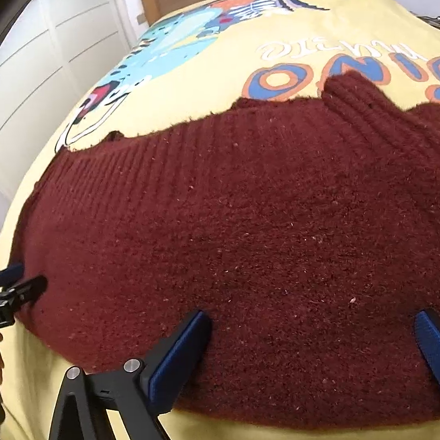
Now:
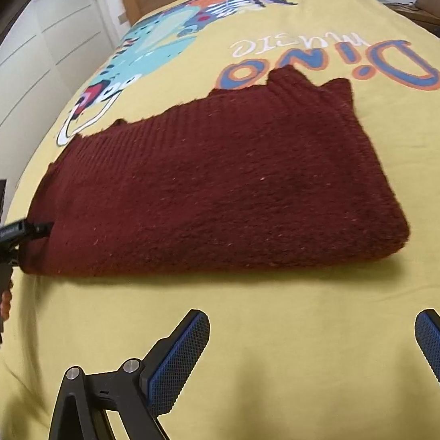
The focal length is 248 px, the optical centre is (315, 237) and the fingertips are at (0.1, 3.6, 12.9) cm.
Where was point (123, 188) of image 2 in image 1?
[103, 250]
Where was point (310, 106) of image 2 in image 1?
[408, 148]
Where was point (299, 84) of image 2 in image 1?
[379, 106]
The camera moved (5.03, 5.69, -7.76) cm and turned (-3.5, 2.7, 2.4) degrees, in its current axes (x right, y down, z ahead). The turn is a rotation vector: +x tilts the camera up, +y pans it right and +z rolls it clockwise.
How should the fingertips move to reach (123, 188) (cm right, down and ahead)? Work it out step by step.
Same point in image 1: (103, 250)
Lens distortion: too large to triangulate
Depth ≈ 19.9 cm
Right of the camera ≈ -20.2 cm
Down from the camera ≈ -5.1 cm
Offset = (right, down, depth) − fingertips = (-20.2, -5.1, 19.9) − (0.1, 3.6, 12.9) = (-20.3, -8.7, 7.0) cm
Between the fingers? no
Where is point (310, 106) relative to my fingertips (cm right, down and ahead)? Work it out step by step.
Same point in image 1: (408, 148)
Lens distortion: significant, but it mostly cancels in the depth
With the camera's turn undone = (408, 148) rotated by (3.5, -2.7, -2.4) degrees = (393, 128)
Parallax in x = 393 − 310 = 83 px
Pixels from centre = 393 − 315 = 78 px
Depth = (focal length × move right − pixels from centre × move ahead) / parallax = (248 × 5.03 − 78 × (-7.76)) / 83 = (1247.44 − (-605.28)) / 83 = 1852.72 / 83 = 22.3 cm
Right of the camera ≈ -0.5 cm
Down from the camera ≈ -13.1 cm
Offset = (right, down, depth) − fingertips = (-0.5, -13.1, 22.3) − (0.1, 3.6, 12.9) = (-0.6, -16.7, 9.4) cm
Between the fingers? no
